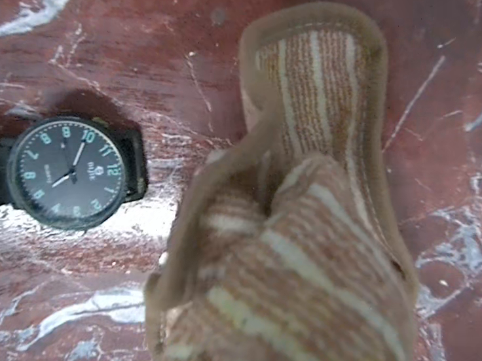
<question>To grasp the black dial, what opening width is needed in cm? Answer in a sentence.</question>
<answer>To fit around the black dial, the fingers should spread 3.9 cm.</answer>
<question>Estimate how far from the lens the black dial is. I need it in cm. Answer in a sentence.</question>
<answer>In this image, the depth of the black dial is roughly 15.7 cm.</answer>
